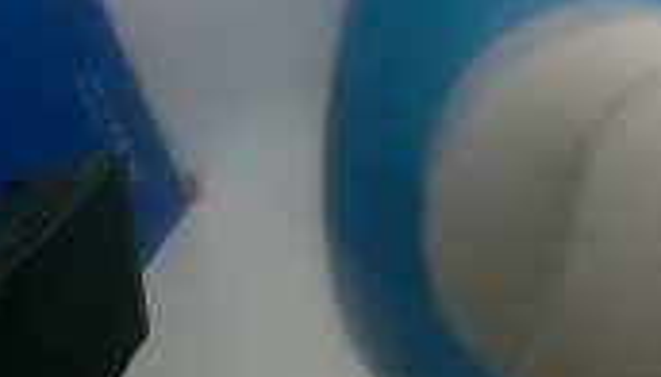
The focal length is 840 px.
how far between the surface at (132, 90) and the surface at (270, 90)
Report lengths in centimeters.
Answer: Just about 3.9 cm.
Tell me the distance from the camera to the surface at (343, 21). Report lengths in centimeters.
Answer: I'd say 24.3 cm.
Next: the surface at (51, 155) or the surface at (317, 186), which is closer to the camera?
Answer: the surface at (51, 155)
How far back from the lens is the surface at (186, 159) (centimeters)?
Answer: About 26.2 cm from the camera.
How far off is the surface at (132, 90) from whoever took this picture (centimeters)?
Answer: About 24.8 cm.
